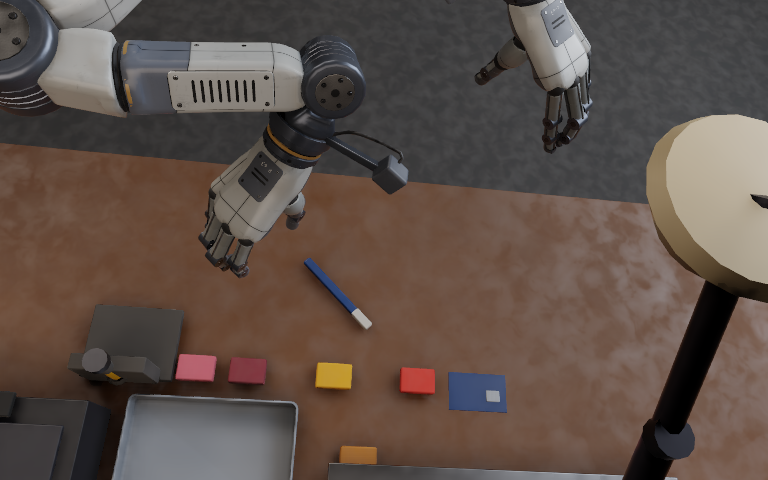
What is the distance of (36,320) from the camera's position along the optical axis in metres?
0.801

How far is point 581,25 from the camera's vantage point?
7.158 feet

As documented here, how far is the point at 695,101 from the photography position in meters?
2.104

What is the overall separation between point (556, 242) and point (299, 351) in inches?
17.86

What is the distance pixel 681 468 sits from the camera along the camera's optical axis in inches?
32.84

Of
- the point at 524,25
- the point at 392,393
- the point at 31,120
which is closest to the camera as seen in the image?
the point at 524,25

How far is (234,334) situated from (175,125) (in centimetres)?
116.5

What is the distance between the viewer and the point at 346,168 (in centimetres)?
180.8

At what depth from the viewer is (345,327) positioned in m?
0.853

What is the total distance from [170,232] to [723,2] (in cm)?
243.2

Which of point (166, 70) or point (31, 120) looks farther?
point (31, 120)

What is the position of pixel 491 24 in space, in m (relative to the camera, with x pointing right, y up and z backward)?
(0.396, 0.795, -2.125)

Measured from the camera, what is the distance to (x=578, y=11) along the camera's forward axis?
220.9 centimetres

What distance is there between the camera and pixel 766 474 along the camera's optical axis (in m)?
0.847

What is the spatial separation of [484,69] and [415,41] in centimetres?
146.3

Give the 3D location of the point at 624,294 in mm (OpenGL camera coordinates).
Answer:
(389, -88, -933)

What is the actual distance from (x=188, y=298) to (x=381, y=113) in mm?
1212

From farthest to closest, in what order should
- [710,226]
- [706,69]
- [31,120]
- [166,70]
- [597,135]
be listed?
[706,69] > [597,135] > [31,120] > [166,70] > [710,226]

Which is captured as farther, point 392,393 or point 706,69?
point 706,69

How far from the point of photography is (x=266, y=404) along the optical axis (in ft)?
2.585

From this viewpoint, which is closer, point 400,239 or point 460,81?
point 400,239

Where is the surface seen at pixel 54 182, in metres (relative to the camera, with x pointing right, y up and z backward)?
(-0.505, 0.088, -0.884)

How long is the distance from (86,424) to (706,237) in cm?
68.4
